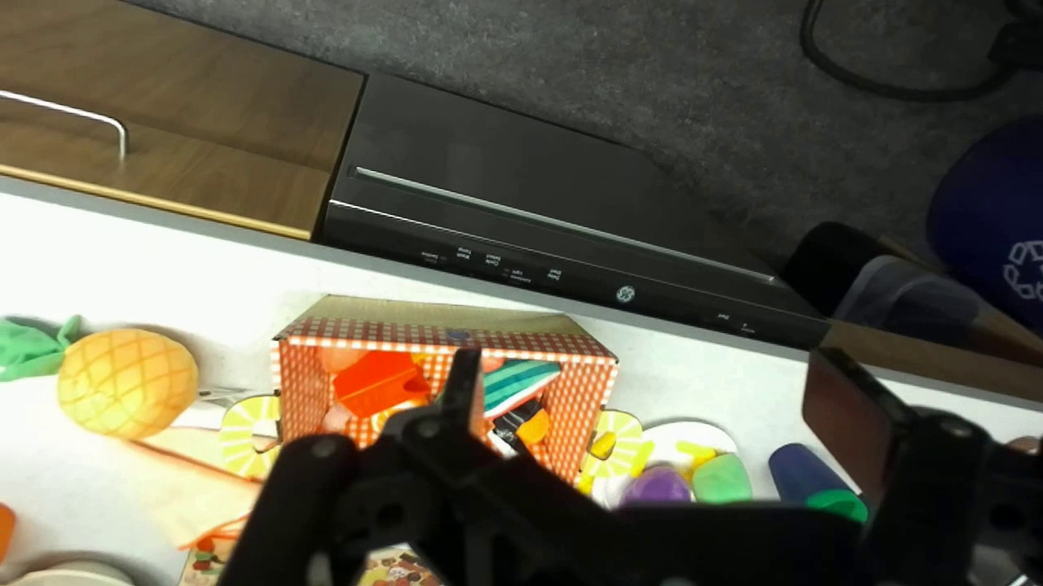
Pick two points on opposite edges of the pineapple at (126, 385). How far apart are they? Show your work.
True size ≈ 8.3 cm
Opposite edges: (117, 436), (138, 330)
Size in the image = √((138 − 117)² + (436 − 330)²) = 108 px
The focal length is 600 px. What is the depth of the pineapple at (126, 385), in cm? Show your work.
Depth = focal length × true size ÷ size in the image = 600 × 8.3 ÷ 108 = 46.1 cm
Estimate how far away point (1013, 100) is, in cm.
154.4
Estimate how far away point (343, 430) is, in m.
0.574
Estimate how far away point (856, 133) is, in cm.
152.2
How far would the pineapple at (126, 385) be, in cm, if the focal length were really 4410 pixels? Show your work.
Depth = focal length × true size ÷ size in the image = 4410 × 8.3 ÷ 108 = 338.9 cm
